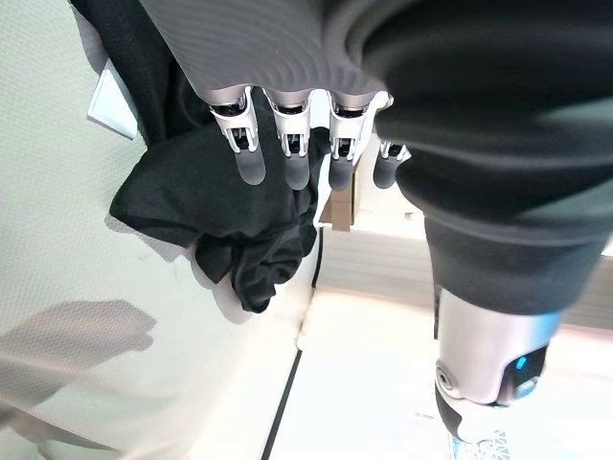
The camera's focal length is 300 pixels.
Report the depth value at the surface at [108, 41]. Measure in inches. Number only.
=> 7
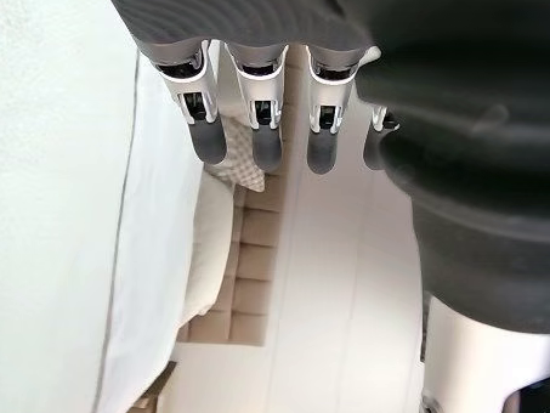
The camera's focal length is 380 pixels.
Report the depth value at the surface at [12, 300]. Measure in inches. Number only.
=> 20
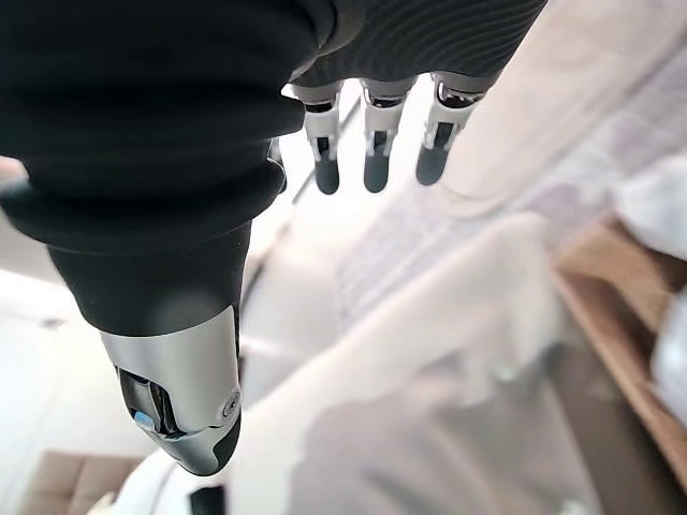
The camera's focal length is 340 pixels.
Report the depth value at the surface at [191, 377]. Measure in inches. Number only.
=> 3
